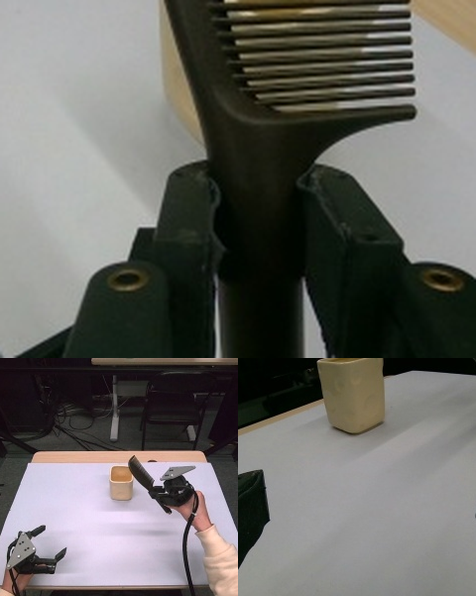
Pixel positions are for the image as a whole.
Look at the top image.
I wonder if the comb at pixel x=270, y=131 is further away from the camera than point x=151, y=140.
No.
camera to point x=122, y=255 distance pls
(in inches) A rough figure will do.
10in.
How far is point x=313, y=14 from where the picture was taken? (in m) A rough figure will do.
0.10m.
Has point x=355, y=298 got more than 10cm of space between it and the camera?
No.
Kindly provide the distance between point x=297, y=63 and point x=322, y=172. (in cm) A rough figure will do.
2cm.
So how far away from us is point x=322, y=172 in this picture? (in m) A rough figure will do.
0.10m.
